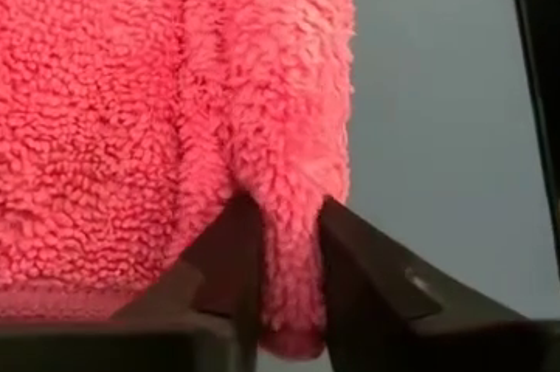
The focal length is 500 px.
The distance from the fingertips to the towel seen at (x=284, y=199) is 1.5 cm.
